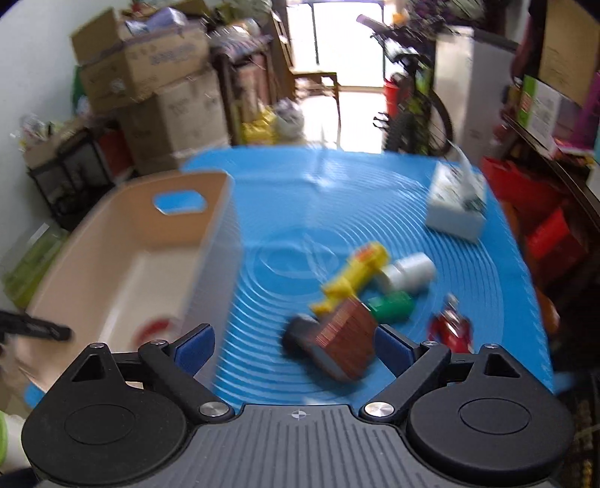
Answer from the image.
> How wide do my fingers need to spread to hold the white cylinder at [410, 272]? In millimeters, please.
43 millimeters
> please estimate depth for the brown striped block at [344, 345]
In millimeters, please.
230 millimeters
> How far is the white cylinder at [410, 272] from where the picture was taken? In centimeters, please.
29.5 centimeters
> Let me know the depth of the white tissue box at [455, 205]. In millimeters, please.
342 millimeters
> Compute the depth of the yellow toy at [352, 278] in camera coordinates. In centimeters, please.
30.0 centimeters
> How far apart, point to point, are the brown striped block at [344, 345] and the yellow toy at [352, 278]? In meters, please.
0.090 meters
